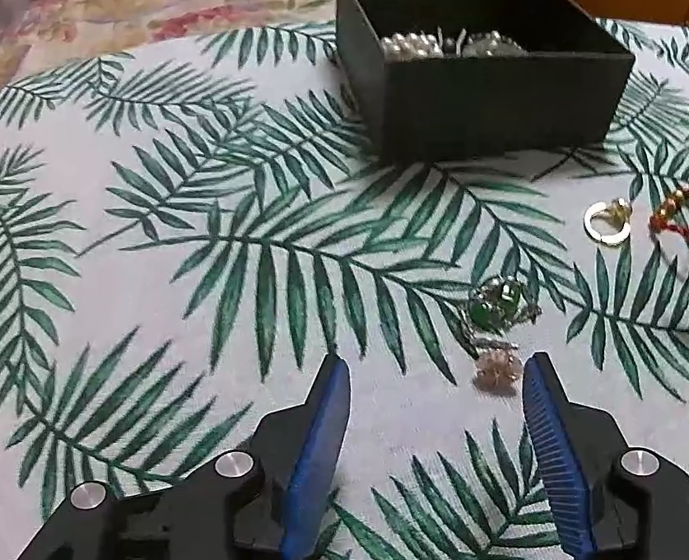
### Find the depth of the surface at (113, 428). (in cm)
around 15.5 centimeters

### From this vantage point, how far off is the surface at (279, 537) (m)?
around 0.071 meters

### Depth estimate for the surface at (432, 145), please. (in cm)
around 22.4 centimeters

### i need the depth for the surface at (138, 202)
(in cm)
around 21.9 centimeters

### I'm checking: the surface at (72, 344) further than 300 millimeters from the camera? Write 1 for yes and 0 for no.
0

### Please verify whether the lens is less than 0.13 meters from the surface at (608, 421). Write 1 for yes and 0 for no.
1

